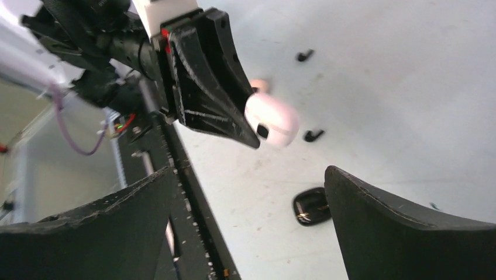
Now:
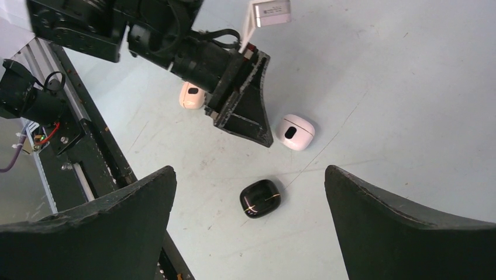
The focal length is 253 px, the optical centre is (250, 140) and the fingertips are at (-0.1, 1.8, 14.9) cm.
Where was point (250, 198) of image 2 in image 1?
[304, 204]
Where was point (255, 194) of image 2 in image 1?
[309, 201]
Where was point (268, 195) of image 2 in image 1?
[322, 203]
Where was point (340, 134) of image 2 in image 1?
[411, 145]
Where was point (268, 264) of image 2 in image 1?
[317, 277]
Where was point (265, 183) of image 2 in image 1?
[322, 191]
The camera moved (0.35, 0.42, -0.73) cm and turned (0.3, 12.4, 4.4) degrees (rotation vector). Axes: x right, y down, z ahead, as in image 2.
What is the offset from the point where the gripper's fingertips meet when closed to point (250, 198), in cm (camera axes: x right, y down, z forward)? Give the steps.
In image 1: (304, 204)
Lens distortion: small
Corrected for the turn = (304, 204) rotated by (-0.3, -12.4, -4.4) degrees = (253, 202)
Disparity in y = 202 - 198 = 4 px, too small to triangulate
Depth ~ 33.4 cm
Right of the camera = (x - centre x) * depth / focal length = (250 - 250) * 33.4 / 253 = 0.0 cm
Down from the camera = (y - centre y) * depth / focal length = (198 - 140) * 33.4 / 253 = 7.7 cm
Offset = (right, down, depth) - fingertips = (0.0, 7.7, 33.4) - (-0.1, 1.8, 14.9) = (0.1, 5.9, 18.5) cm
Between the fingers? no
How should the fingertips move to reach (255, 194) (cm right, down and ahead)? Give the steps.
In image 1: (309, 201)
Lens distortion: small
Corrected for the turn = (309, 201) rotated by (-0.3, -12.4, -4.4) degrees = (258, 198)
Disparity in y = 198 - 194 = 4 px, too small to triangulate
Depth ~ 33.4 cm
Right of the camera = (x - centre x) * depth / focal length = (255 - 250) * 33.4 / 253 = 0.7 cm
Down from the camera = (y - centre y) * depth / focal length = (194 - 140) * 33.4 / 253 = 7.1 cm
Offset = (right, down, depth) - fingertips = (0.7, 7.1, 33.4) - (-0.1, 1.8, 14.9) = (0.8, 5.3, 18.5) cm
Between the fingers? no
